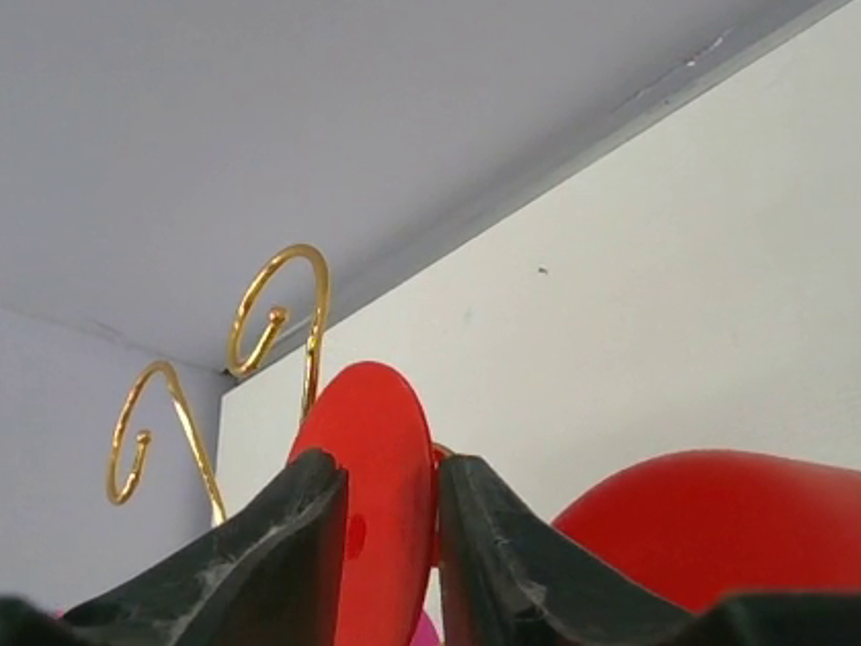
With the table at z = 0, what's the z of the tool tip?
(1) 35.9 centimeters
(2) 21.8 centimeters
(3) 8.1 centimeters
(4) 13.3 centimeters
1

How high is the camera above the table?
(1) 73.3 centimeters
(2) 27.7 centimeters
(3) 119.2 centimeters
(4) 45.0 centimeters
4

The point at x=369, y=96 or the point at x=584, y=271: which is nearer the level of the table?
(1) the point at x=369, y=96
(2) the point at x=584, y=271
2

